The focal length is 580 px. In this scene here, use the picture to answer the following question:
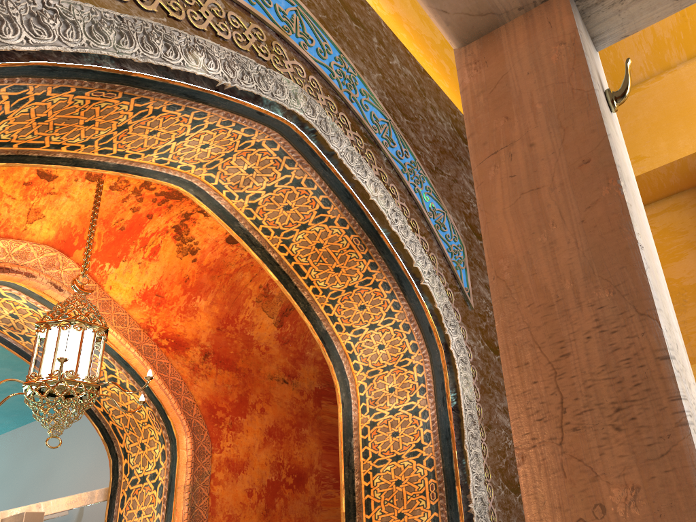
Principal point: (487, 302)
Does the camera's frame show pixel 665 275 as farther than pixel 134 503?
Yes

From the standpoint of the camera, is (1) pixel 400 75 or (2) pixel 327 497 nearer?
(1) pixel 400 75

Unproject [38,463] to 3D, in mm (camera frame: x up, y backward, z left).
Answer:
(-2272, -8150, 6284)

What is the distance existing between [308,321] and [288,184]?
1332 millimetres

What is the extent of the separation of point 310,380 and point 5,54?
6.09 m

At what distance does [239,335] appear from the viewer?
7.04 m

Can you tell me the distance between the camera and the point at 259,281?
704 centimetres

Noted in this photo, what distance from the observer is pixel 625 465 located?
779 millimetres

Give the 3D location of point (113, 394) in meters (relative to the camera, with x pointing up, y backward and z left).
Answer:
(-0.97, -6.09, 3.92)

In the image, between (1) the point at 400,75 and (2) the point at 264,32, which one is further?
(1) the point at 400,75

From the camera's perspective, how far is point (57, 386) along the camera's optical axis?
161 inches

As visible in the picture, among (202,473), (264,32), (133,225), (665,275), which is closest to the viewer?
(264,32)

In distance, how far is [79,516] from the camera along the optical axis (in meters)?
7.35

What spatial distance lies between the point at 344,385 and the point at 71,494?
5097 mm

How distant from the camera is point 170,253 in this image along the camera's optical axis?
6.10 metres

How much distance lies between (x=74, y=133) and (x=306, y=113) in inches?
51.5

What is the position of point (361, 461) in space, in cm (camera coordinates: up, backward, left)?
(-134, -488, 104)

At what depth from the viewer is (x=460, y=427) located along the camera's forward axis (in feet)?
15.4

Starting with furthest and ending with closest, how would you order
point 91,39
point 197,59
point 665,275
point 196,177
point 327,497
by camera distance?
1. point 327,497
2. point 665,275
3. point 196,177
4. point 197,59
5. point 91,39

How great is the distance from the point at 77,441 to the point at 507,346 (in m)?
9.12

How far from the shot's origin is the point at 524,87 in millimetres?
1077

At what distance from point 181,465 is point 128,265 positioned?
210 centimetres

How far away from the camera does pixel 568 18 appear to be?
1082 millimetres
